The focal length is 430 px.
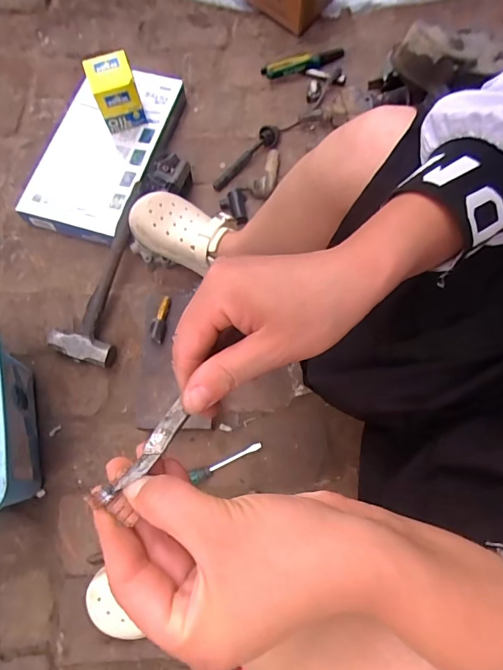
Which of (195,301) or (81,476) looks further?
(81,476)

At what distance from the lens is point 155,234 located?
0.683 metres

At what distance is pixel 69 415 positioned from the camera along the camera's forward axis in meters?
0.708

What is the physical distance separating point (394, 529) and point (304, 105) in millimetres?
910

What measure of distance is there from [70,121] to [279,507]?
882 mm

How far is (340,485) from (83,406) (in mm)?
448

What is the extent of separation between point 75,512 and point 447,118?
0.693m

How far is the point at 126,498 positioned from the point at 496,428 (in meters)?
0.337

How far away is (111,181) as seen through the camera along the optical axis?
78.2 centimetres

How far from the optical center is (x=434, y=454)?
40.4 centimetres

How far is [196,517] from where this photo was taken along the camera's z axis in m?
0.178

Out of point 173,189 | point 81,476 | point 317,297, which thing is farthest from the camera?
point 173,189

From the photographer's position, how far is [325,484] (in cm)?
70.9

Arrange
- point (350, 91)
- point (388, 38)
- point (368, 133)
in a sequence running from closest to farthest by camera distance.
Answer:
point (368, 133)
point (350, 91)
point (388, 38)

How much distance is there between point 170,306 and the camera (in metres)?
0.701

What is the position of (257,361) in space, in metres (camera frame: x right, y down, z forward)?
(0.003, 0.014, 0.227)

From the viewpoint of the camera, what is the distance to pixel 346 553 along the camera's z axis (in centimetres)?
17.5

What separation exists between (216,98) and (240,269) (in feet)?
2.635

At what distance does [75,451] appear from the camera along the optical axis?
2.306ft

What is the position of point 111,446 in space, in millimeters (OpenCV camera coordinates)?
(-236, 188, 716)

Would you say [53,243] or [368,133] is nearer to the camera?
[368,133]

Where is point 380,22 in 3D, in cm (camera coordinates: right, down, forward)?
(30.7, -74.2, 100.9)
